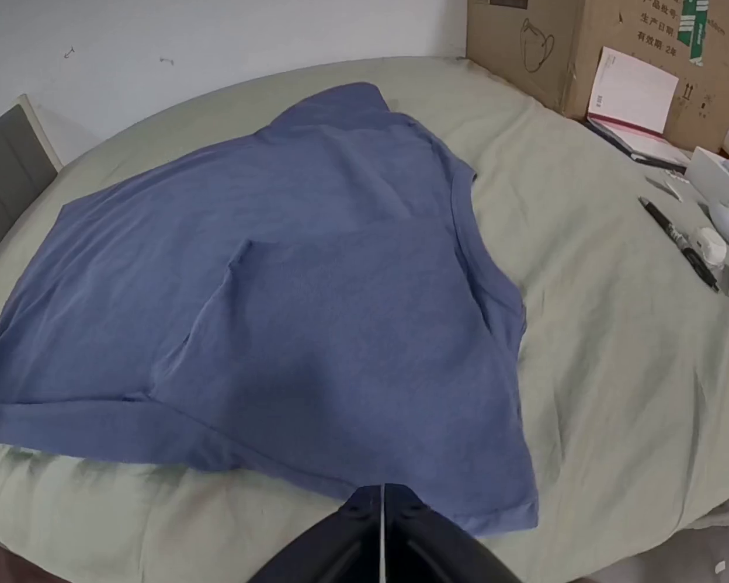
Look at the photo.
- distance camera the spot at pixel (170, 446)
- It's roughly 6.4 in from the lens.
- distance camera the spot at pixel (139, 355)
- It's roughly 8.5 in from the lens.
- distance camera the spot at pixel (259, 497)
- It's roughly 5.7 in from the lens.
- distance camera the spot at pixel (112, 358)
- It's roughly 8.6 in from the lens.
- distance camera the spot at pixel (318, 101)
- It's roughly 17.5 in from the lens.
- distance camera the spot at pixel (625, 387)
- It's roughly 6.3 in from the lens.
